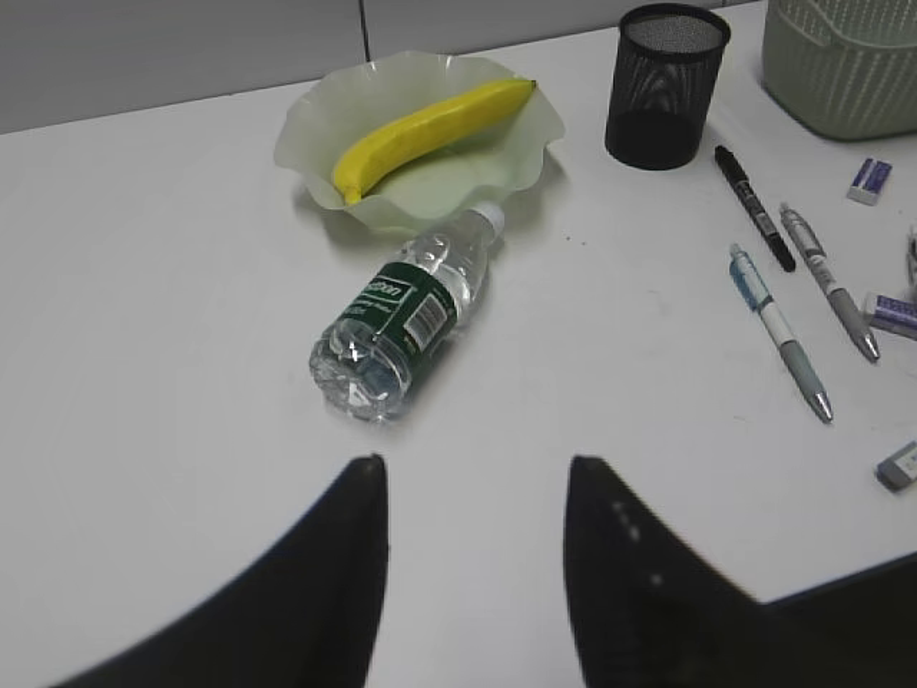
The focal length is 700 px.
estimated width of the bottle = 5.8 cm
